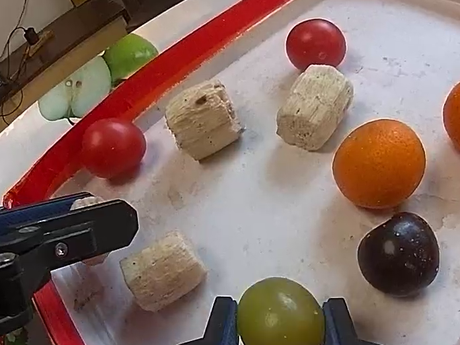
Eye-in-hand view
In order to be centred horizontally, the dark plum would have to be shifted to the left.
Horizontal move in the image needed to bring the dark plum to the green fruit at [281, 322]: left.
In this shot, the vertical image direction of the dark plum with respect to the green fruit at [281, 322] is up.
